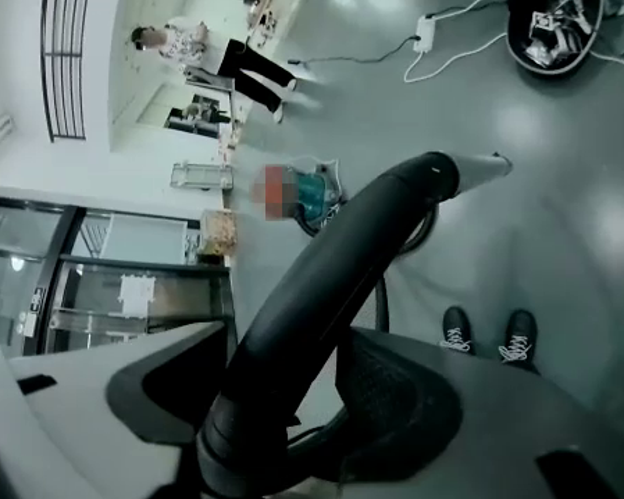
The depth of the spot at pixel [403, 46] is 0.824m.
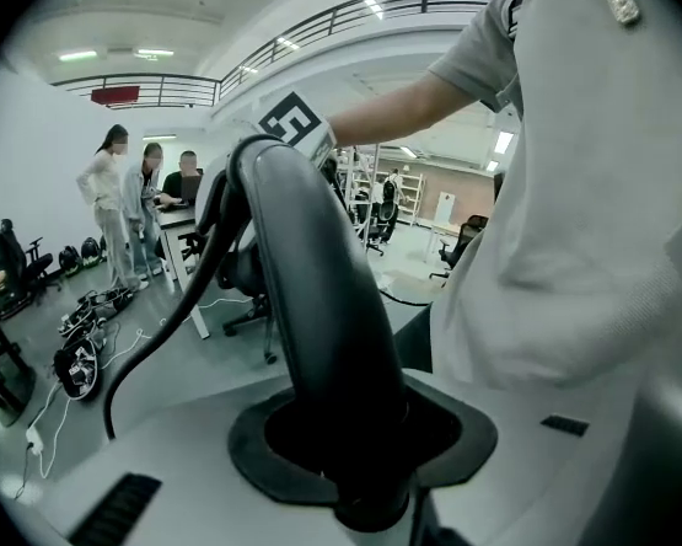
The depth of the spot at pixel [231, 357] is 1.007m.
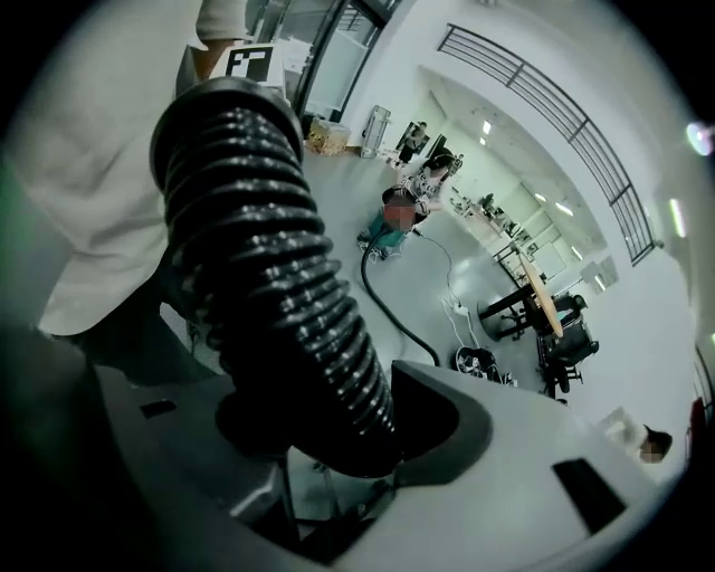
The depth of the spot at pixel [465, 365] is 1.130m.
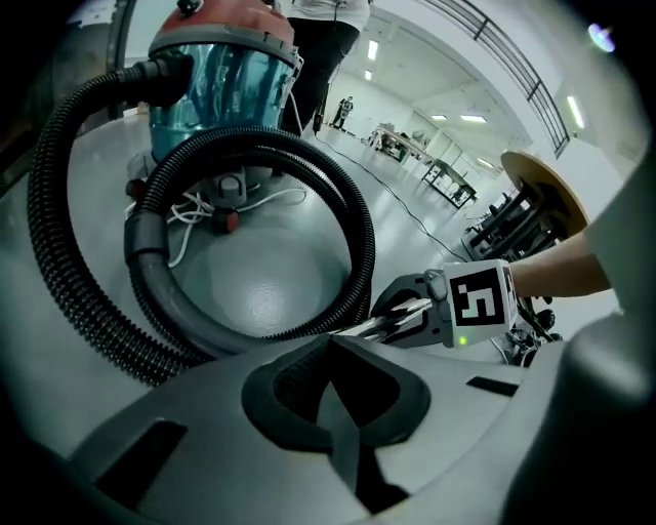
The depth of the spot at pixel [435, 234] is 0.796m.
